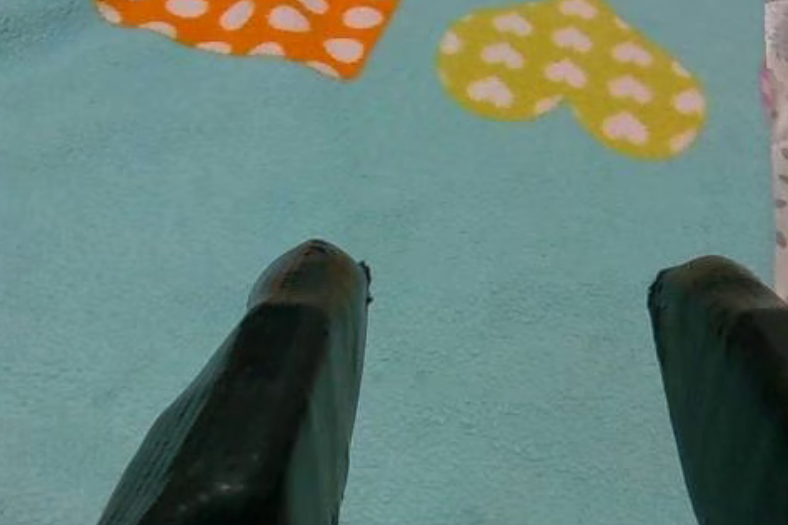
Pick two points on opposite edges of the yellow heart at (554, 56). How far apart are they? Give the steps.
Physical size ≈ 13.0 cm
Opposite edges: (448, 28), (704, 97)
Apparent size = sqrt((704 - 448)^2 + (97 - 28)^2) = 265 px
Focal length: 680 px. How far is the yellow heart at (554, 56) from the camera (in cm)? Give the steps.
Distance = focal length * physical size / apparent size = 680 * 13.0 / 265 = 33.4 cm
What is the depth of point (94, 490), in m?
0.188
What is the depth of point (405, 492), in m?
0.197
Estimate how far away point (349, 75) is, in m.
0.305
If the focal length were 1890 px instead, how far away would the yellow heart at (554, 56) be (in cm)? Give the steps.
Distance = focal length * physical size / apparent size = 1890 * 13.0 / 265 = 92.7 cm
